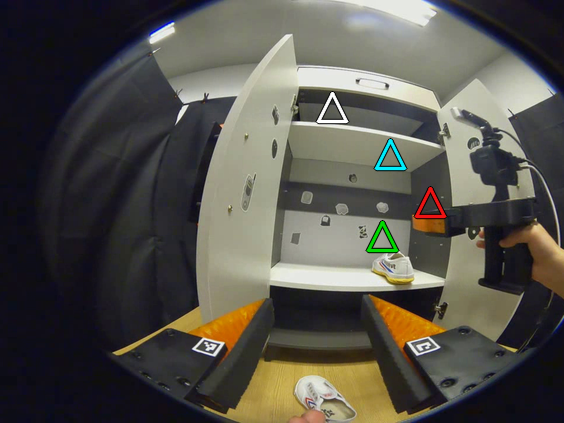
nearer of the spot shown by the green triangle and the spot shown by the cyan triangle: The spot shown by the cyan triangle
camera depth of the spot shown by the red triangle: 494 millimetres
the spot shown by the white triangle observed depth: 568 millimetres
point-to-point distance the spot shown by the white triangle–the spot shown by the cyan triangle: 287 millimetres
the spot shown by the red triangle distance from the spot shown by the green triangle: 249 millimetres
